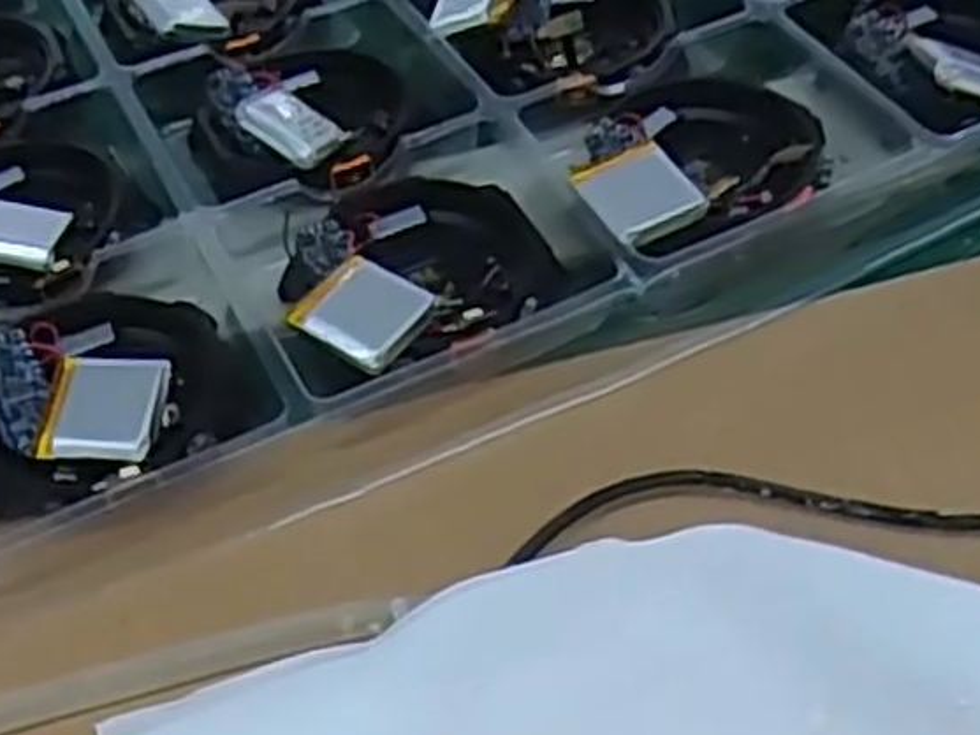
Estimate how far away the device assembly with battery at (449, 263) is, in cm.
25.5
